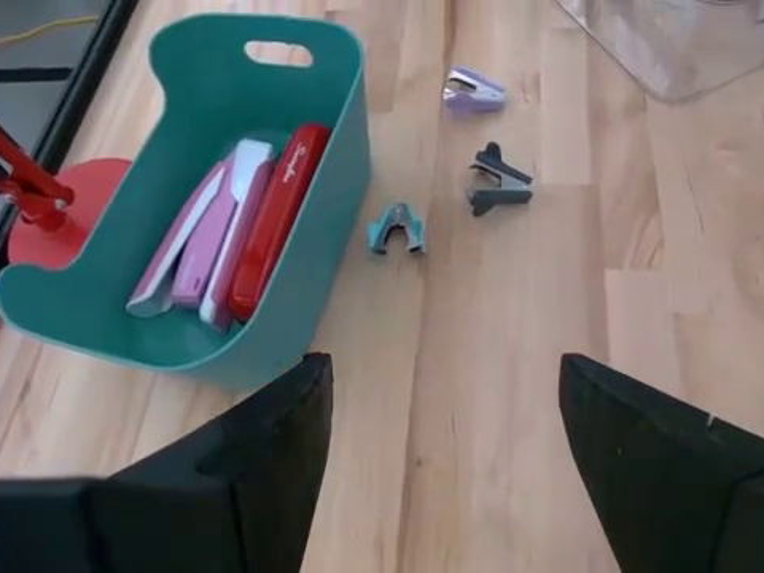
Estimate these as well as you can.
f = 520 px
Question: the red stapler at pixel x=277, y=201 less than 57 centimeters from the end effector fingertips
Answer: Yes.

